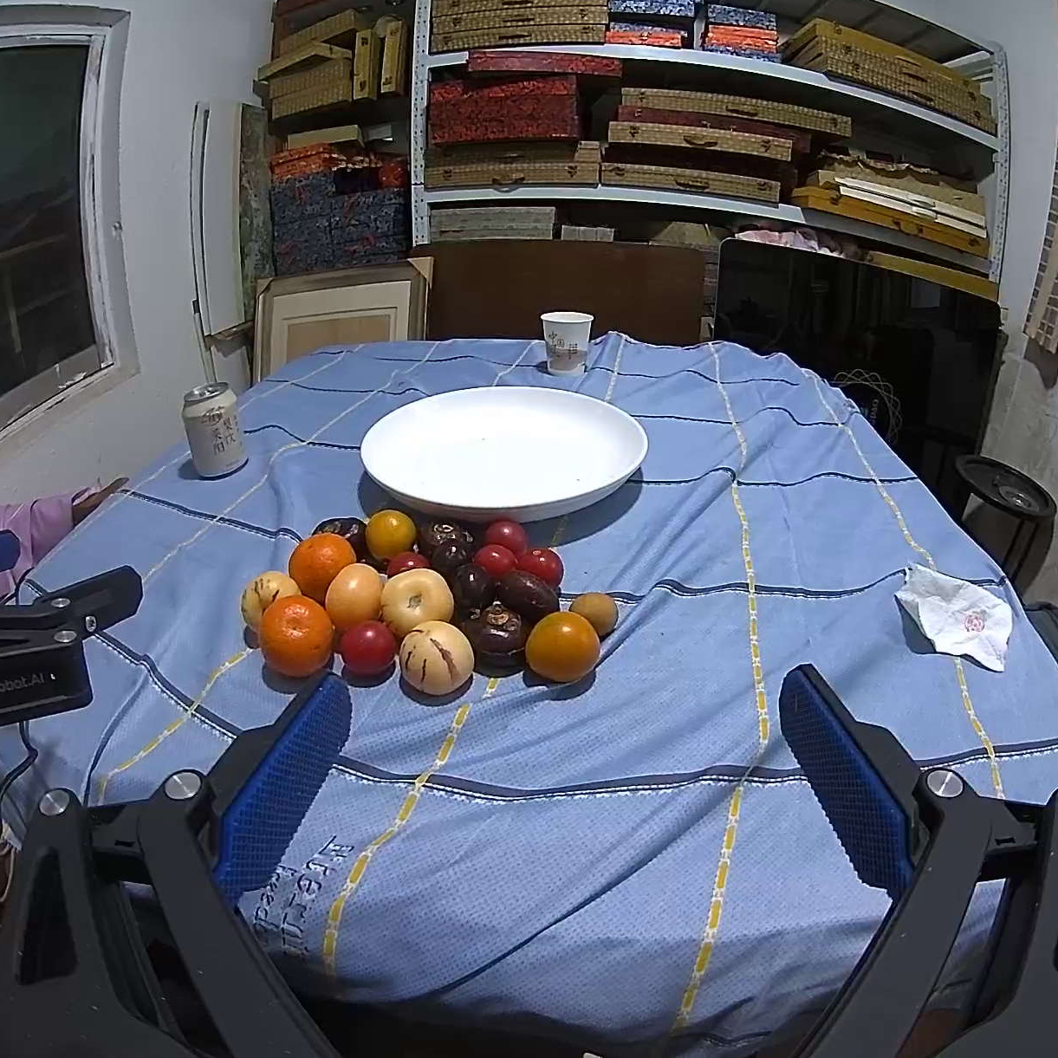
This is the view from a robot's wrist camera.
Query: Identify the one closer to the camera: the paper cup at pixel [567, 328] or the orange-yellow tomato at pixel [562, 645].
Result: orange-yellow tomato
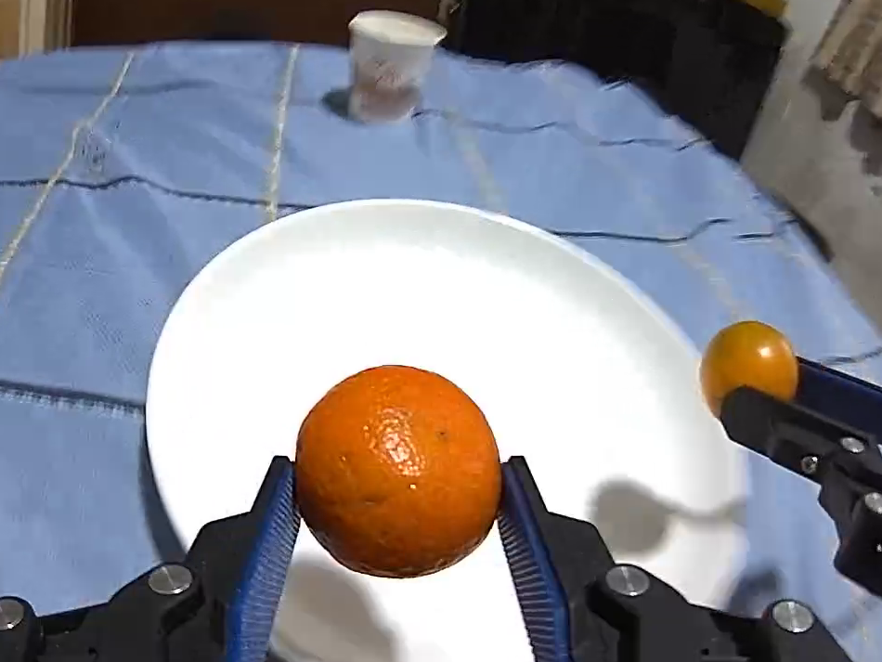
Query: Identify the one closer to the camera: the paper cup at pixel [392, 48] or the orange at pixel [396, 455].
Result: orange
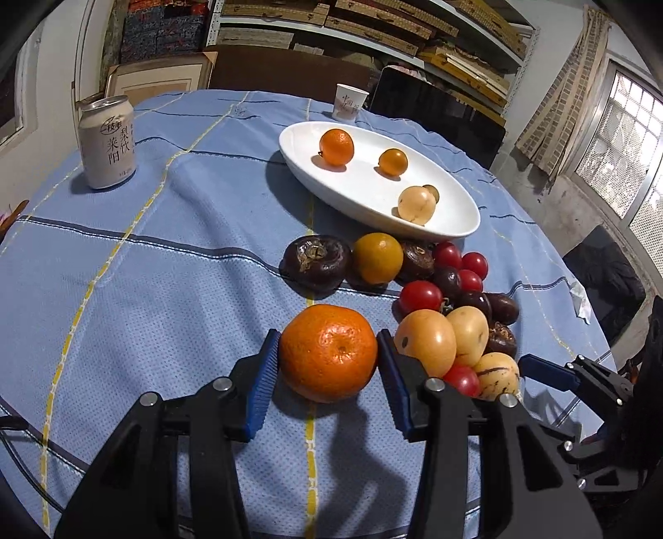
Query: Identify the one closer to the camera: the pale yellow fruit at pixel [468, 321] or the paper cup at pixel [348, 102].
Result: pale yellow fruit
